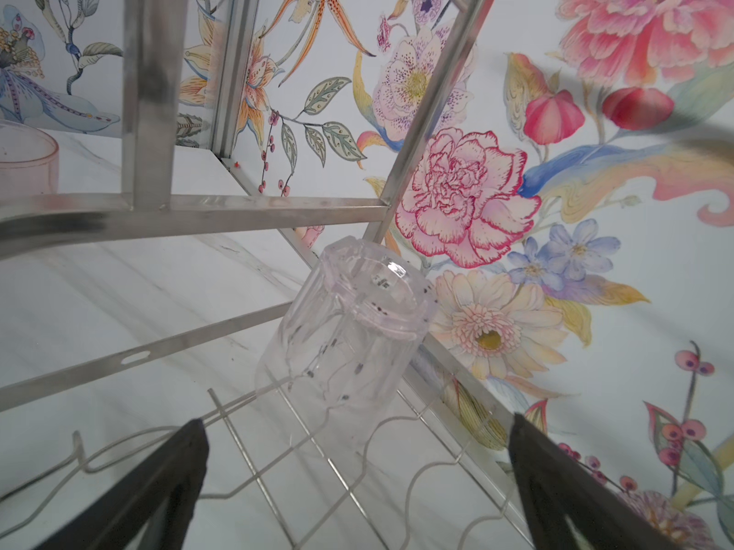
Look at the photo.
the surface at (x=201, y=43) camera depth:
472 mm
lens-to-surface at (x=483, y=420) distance:
324 mm
Euclidean the surface at (x=412, y=305)–the surface at (x=201, y=43):
562 mm
more remote of the surface at (x=27, y=65) and the surface at (x=697, y=49):
the surface at (x=27, y=65)
the surface at (x=14, y=222) distance from the surface at (x=27, y=65):
500 mm
3D dist the surface at (x=252, y=155) to the surface at (x=483, y=420):
515 mm
which nearer the surface at (x=14, y=222) vs the surface at (x=252, y=155):
the surface at (x=14, y=222)
